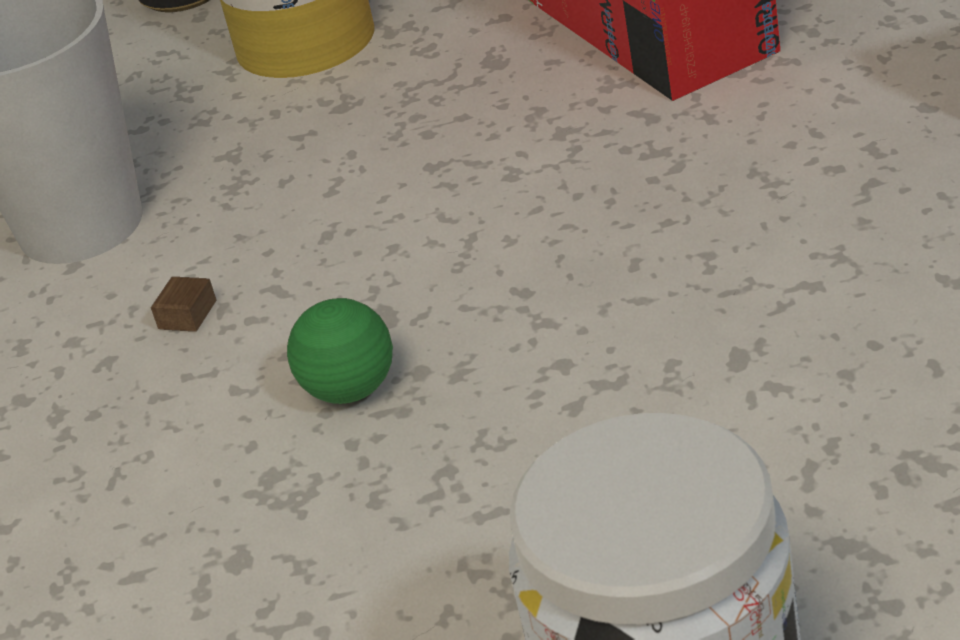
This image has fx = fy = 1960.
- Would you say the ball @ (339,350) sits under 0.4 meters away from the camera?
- No.
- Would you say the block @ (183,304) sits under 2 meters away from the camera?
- Yes.
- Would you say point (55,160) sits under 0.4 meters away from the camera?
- No.
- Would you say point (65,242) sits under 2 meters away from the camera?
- Yes.
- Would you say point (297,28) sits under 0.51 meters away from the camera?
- No.
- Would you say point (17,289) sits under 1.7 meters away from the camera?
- Yes.
